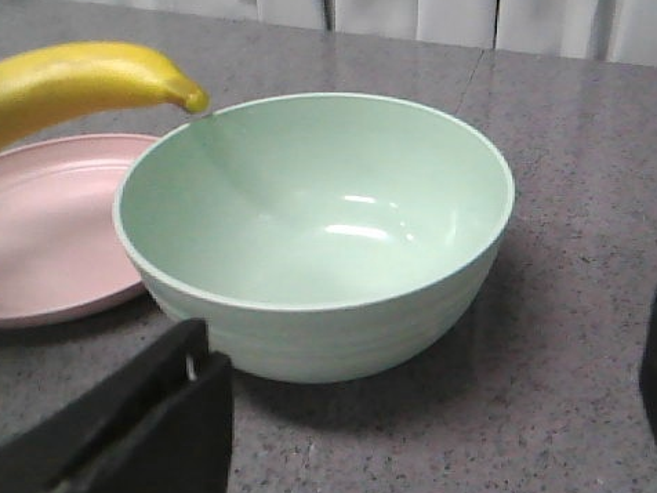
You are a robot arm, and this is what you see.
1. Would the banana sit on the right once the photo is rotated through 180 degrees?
yes
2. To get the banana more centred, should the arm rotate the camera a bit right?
no
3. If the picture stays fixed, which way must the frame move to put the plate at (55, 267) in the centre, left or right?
left
